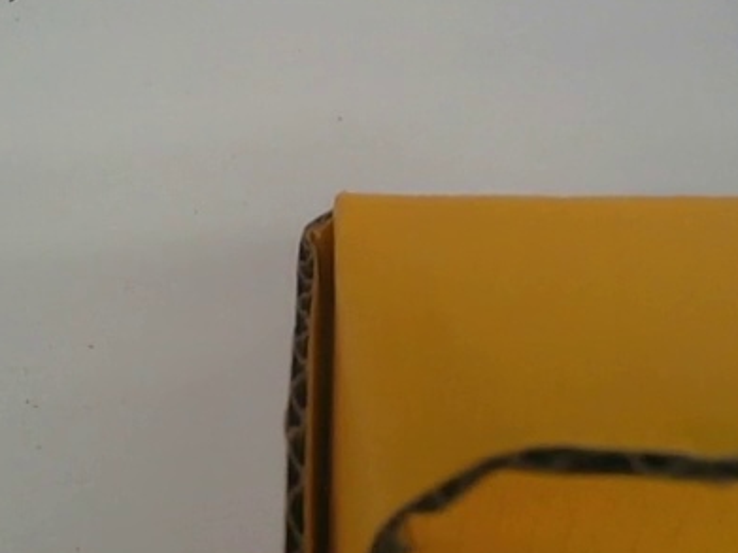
[request] From where the camera sits, does the spot at (531, 53) lie nearer than the spot at (114, 433)?
[reply] no
[request] Give me the range from the camera to the spot at (144, 546). [inches]
[reply] about 7.9 inches
[request] Is the spot at (212, 72) at a shallower depth than the spot at (116, 197)?
[reply] no
[request] Quick one: depth of the spot at (70, 355)? [inches]
[reply] about 9.2 inches
[request] distance camera the spot at (701, 87)
[inches]
[reply] about 15.8 inches
[request] Measure how far the spot at (531, 53) and the spot at (701, 87) are from each other. [inches]
[reply] about 3.6 inches
[request] What is the distance between the spot at (212, 72) and the spot at (116, 197), measured point to point? [inches]
[reply] about 3.3 inches
[request] Can you measure the spot at (114, 433) to the spot at (144, 546)? [inches]
[reply] about 1.5 inches
